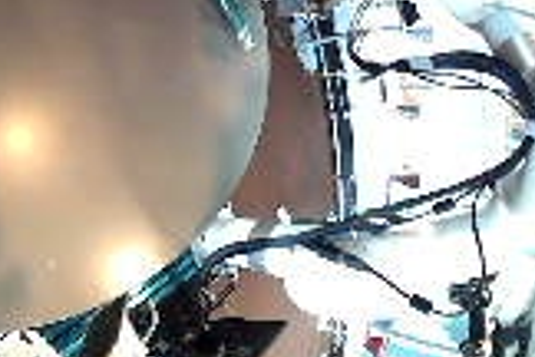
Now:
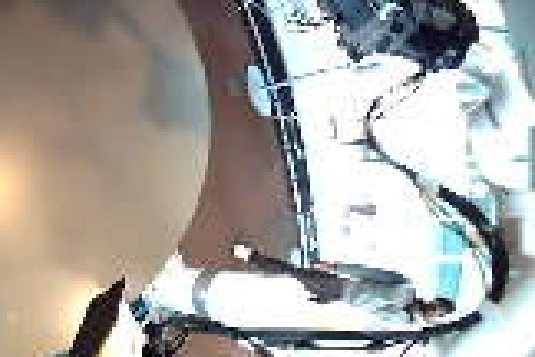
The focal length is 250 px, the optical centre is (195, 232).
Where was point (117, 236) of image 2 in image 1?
[172, 175]
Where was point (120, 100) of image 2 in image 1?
[178, 28]
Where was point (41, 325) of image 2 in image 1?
[86, 271]
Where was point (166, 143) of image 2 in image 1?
[226, 79]
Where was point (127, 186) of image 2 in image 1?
[185, 121]
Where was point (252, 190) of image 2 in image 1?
[294, 148]
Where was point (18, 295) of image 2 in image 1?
[61, 236]
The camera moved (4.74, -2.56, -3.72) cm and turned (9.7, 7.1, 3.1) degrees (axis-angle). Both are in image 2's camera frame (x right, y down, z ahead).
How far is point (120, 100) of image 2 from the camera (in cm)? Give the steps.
Match in image 1: (178, 28)
Lens distortion: too large to triangulate
Depth by eye ≈ 39.6 cm
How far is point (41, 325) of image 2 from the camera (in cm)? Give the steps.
Match in image 1: (86, 271)
Lens distortion: too large to triangulate
Depth by eye ≈ 29.8 cm
